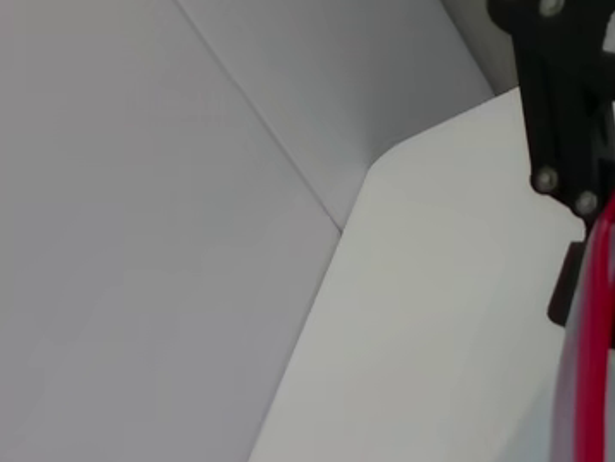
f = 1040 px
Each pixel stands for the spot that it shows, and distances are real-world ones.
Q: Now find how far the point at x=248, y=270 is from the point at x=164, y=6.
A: 6.1 inches
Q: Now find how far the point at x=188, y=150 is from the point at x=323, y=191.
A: 5.1 inches
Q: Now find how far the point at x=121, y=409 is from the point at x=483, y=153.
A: 10.8 inches
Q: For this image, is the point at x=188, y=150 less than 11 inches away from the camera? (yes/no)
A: No
